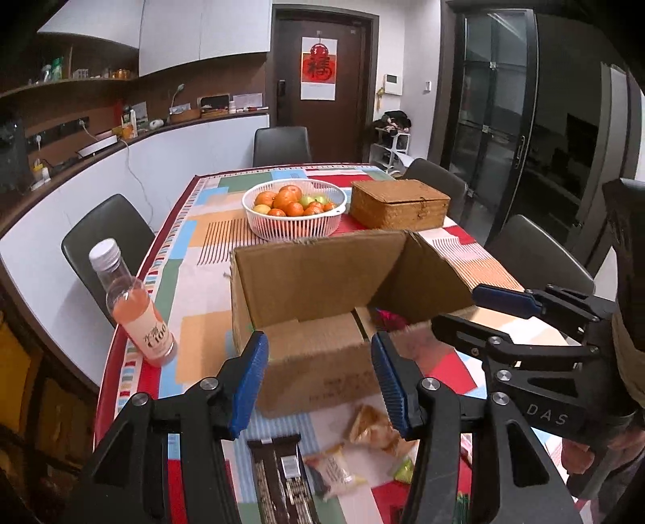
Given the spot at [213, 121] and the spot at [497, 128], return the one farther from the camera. the spot at [213, 121]
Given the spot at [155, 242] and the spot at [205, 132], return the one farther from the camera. the spot at [205, 132]
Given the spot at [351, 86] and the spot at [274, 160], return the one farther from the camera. the spot at [351, 86]
